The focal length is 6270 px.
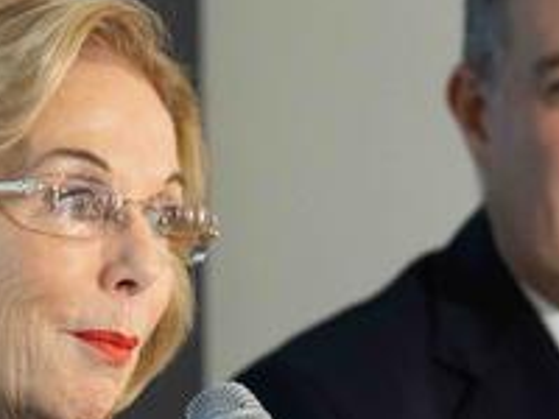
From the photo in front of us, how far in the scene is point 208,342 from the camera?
824cm

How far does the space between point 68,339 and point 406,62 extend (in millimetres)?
3553

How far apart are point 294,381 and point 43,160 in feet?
5.94

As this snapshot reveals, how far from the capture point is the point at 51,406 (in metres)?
4.94

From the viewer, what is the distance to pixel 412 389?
678cm

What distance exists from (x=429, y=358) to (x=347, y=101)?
1.57m

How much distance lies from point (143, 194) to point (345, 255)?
11.5ft

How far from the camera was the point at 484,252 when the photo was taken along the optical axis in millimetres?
7064

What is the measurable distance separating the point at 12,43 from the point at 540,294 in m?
2.12

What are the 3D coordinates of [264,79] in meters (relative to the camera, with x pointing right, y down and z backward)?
(-0.02, -0.17, -8.34)

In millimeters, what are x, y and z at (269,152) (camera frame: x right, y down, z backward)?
(-13, -76, -8348)

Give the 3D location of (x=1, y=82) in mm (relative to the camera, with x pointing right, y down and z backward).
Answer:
(-218, -99, -4910)

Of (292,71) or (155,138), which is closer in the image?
(155,138)

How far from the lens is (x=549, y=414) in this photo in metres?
6.76

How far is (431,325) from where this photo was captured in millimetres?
6938

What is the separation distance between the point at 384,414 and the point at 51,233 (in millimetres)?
1838

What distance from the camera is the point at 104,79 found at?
16.5 ft

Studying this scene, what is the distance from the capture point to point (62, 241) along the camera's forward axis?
490 centimetres

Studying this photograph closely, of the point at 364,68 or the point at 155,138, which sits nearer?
the point at 155,138

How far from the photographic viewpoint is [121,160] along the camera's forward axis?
498 cm
